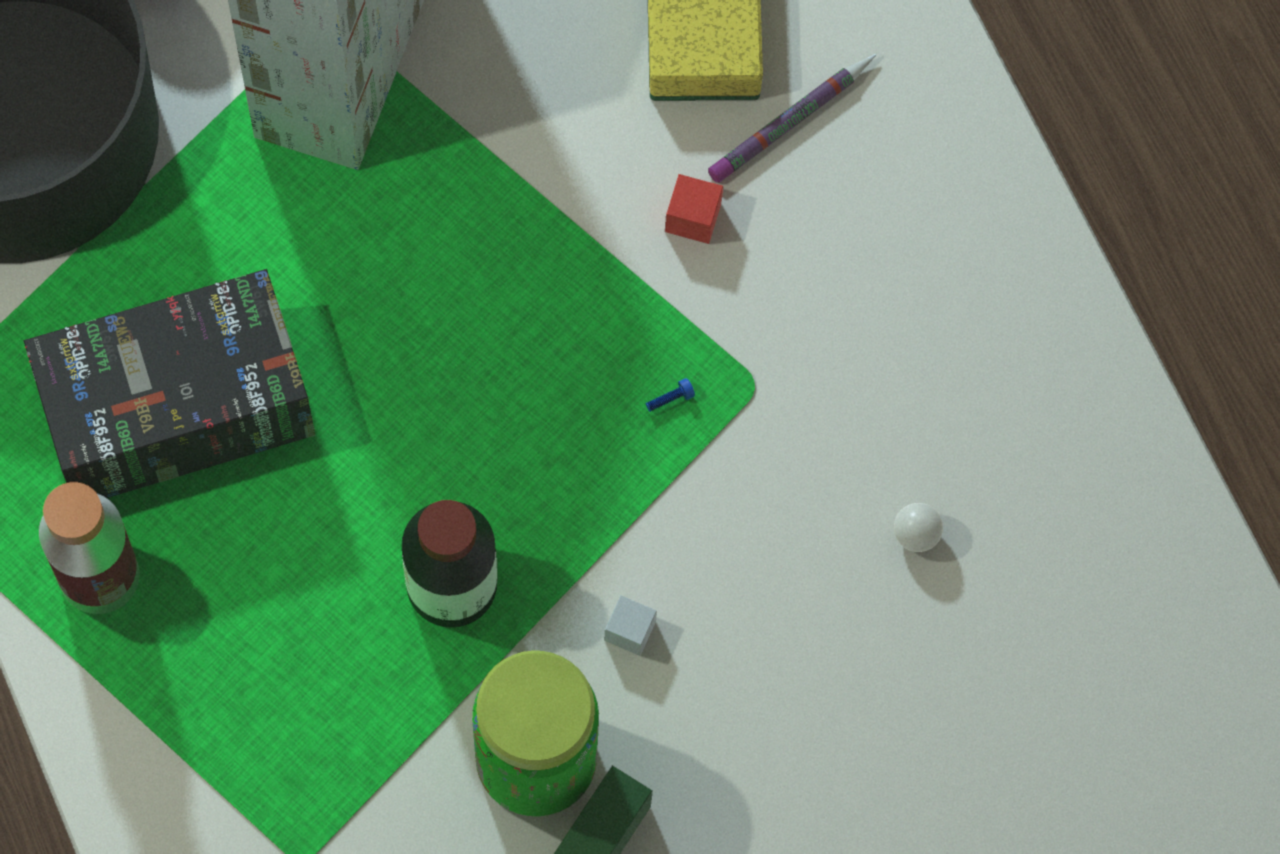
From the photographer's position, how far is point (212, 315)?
1.927 meters

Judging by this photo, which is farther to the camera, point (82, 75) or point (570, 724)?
point (82, 75)

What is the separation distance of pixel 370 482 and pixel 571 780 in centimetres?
22.3

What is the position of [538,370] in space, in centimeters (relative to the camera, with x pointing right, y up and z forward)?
(-5.7, 3.2, 198.8)

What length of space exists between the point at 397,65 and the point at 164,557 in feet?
1.047

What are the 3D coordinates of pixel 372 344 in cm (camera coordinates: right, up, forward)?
(-15.0, 4.6, 199.1)

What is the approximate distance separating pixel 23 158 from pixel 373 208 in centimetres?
20.1

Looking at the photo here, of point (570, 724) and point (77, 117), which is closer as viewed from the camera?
point (570, 724)

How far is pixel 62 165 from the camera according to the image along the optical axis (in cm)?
201.7

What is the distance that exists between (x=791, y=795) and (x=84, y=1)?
1.988 feet

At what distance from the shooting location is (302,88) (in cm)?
194.0

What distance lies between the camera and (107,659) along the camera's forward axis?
1.927 metres

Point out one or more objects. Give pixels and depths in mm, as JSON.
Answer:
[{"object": "ball", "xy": [918, 527], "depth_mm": 1937}, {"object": "bolt", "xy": [672, 395], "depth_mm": 1977}]

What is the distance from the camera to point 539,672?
181.6 cm

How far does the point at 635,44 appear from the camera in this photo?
6.750 ft

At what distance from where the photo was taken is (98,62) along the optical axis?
2.039 m

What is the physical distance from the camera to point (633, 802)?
186.9cm
